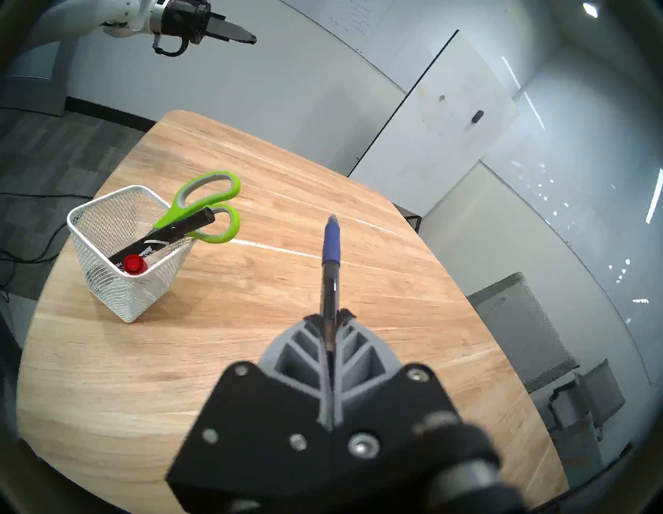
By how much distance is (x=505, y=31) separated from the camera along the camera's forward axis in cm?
177.8

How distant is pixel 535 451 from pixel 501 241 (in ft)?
7.578

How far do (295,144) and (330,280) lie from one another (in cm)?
227.8

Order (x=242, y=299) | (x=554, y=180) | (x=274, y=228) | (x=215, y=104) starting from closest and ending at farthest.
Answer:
1. (x=242, y=299)
2. (x=274, y=228)
3. (x=215, y=104)
4. (x=554, y=180)

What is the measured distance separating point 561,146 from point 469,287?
1673 mm

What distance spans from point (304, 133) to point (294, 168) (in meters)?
1.552

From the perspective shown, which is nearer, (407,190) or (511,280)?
(511,280)

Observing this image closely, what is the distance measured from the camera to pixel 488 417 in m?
0.492

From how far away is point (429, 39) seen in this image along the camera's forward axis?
5.786 ft

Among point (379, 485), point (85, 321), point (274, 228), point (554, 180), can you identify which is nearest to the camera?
point (379, 485)

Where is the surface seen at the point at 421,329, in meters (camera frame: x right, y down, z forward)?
(0.220, 0.185, 0.578)

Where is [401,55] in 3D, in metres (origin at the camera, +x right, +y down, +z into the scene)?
(0.588, -1.577, 1.825)

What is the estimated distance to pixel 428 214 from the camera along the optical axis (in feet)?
10.158

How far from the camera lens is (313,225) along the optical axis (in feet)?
2.033

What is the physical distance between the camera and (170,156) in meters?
0.487

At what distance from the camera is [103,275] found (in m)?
0.197

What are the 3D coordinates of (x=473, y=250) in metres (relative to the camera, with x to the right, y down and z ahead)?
(1.555, -0.010, 2.587)

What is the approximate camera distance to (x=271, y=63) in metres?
1.665

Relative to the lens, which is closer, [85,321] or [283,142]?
[85,321]

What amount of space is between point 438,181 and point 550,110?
1405 mm

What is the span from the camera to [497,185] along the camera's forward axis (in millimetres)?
2497

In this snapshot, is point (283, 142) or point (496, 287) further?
point (283, 142)

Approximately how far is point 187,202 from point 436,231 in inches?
117.90
